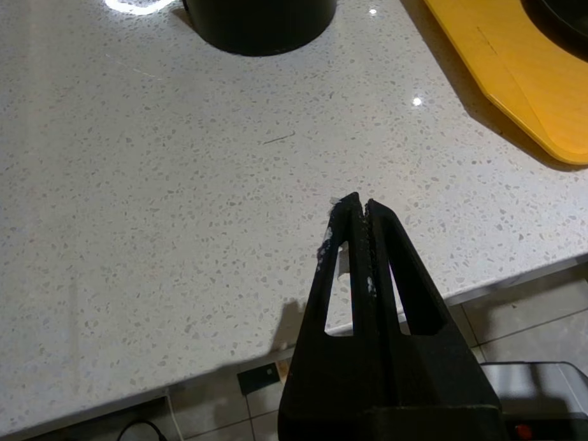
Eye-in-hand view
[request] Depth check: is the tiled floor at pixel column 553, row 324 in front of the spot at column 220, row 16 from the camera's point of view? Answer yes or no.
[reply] no
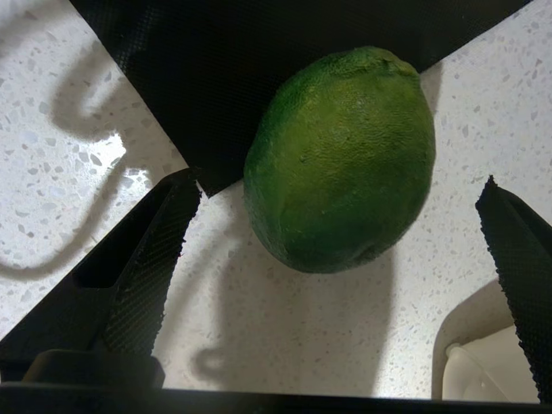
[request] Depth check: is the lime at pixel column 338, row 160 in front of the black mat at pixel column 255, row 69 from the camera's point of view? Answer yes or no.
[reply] yes
